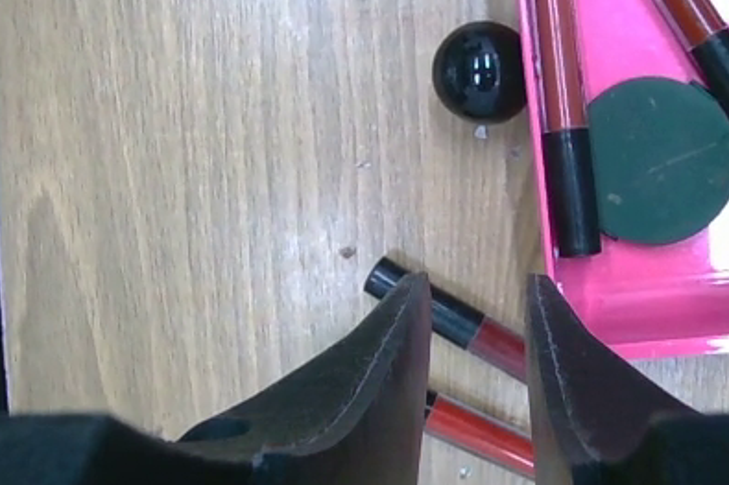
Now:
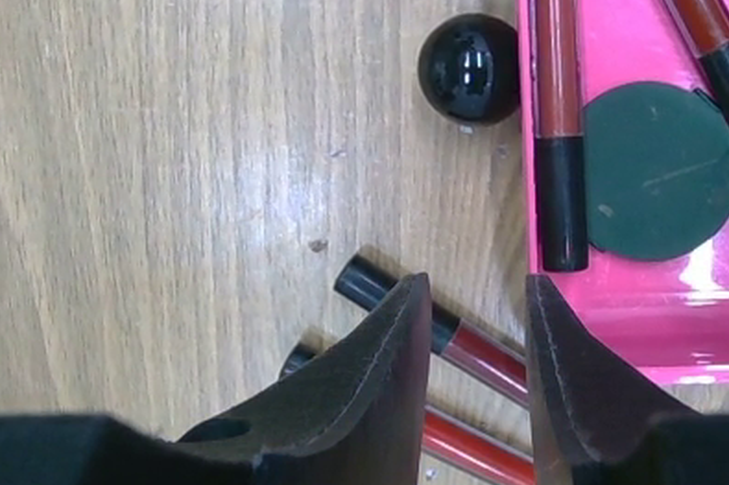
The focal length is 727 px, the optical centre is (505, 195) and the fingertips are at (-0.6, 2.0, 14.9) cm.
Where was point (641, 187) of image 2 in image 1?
[646, 174]
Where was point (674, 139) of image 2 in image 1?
[674, 127]
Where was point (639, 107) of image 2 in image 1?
[639, 100]
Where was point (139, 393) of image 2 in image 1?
[185, 404]
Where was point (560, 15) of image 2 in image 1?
[559, 19]
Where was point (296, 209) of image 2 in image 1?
[326, 218]
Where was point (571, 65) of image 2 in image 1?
[572, 63]
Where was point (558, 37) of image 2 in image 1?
[559, 39]
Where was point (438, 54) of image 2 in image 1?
[449, 60]
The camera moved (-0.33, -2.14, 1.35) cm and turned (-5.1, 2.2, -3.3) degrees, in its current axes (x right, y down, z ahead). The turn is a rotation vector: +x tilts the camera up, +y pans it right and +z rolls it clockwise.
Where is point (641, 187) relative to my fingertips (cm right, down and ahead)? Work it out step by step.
Same point in image 1: (646, 174)
Lens distortion: small
With the camera's turn undone = (646, 174) rotated by (5.1, -2.2, 3.3) degrees = (621, 117)
Shift in y = 117 − 187 = -70 px
Pixels from centre = 117 − 195 = -78 px
Depth = (focal length × move down − pixels from centre × move ahead) ÷ shift = (727 × (-2.14) − (-78) × 1.35) ÷ (-70) = (-1555.78 − (-105.3)) ÷ (-70) = -1450.48 ÷ (-70) = 20.7 cm
Right of the camera = (x − centre x) × depth ÷ focal length = (641 − 505) × 20.7 ÷ 727 = 3.9 cm
Down from the camera = (y − centre y) × depth ÷ focal length = (187 − 195) × 20.7 ÷ 727 = -0.2 cm
Offset = (right, down, depth) − fingertips = (3.9, -0.2, 20.7) − (-0.6, 2.0, 14.9) = (4.5, -2.2, 5.8) cm
Would closing now pinch that exact spot? no
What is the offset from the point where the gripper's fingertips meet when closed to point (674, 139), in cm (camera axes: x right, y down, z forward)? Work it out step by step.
Same point in image 1: (674, 127)
Lens distortion: small
With the camera's turn undone = (674, 127) rotated by (5.1, -2.2, 3.3) degrees = (652, 71)
Shift in y = 71 − 139 = -68 px
Pixels from centre = 71 − 195 = -124 px
Depth = (focal length × move down − pixels from centre × move ahead) ÷ shift = (727 × (-2.14) − (-124) × 1.35) ÷ (-68) = (-1555.78 − (-167.4)) ÷ (-68) = -1388.38 ÷ (-68) = 20.4 cm
Right of the camera = (x − centre x) × depth ÷ focal length = (674 − 505) × 20.4 ÷ 727 = 4.7 cm
Down from the camera = (y − centre y) × depth ÷ focal length = (139 − 195) × 20.4 ÷ 727 = -1.6 cm
Offset = (right, down, depth) − fingertips = (4.7, -1.6, 20.4) − (-0.6, 2.0, 14.9) = (5.3, -3.6, 5.5) cm
Would closing now pinch that exact spot? no
